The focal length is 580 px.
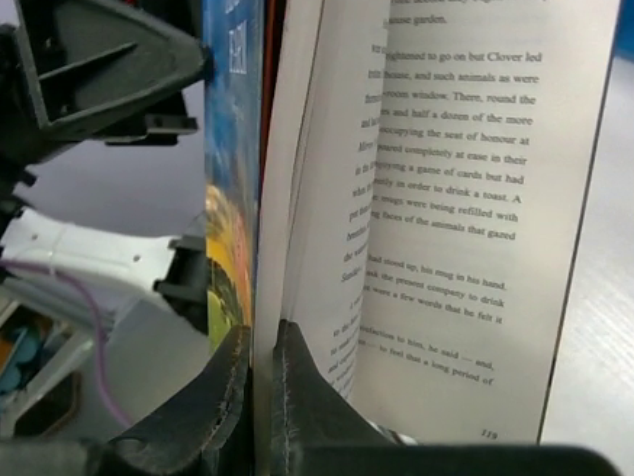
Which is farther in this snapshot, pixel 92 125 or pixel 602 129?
pixel 602 129

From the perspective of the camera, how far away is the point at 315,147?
0.483ft

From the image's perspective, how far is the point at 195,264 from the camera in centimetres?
54.2

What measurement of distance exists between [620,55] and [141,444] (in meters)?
0.568

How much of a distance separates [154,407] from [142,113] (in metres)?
0.504

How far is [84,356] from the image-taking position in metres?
0.897

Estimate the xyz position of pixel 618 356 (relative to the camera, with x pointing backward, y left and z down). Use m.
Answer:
(-0.399, -0.207, 0.081)

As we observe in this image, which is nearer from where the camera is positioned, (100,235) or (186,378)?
(100,235)

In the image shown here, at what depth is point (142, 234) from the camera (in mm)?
836

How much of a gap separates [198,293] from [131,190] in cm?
32.6

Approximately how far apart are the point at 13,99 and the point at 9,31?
37 millimetres

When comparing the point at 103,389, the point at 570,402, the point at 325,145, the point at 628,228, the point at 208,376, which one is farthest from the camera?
the point at 103,389

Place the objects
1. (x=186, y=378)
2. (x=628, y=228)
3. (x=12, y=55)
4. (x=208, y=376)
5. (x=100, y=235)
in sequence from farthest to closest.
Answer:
(x=186, y=378) → (x=100, y=235) → (x=628, y=228) → (x=12, y=55) → (x=208, y=376)

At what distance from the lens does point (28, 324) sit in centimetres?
281.9

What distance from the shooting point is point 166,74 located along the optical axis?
0.220 m

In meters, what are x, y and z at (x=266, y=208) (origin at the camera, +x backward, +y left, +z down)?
(-0.131, 0.012, -0.007)

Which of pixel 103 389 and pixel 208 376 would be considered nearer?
pixel 208 376

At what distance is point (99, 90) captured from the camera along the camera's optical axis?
23.7 centimetres

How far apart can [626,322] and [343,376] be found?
30.1 cm

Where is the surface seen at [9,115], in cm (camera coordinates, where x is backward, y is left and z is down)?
(-32.7, 18.0, -7.2)

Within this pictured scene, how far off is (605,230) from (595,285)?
4.7 centimetres

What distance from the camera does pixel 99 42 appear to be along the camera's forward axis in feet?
0.769

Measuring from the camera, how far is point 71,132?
9.70 inches
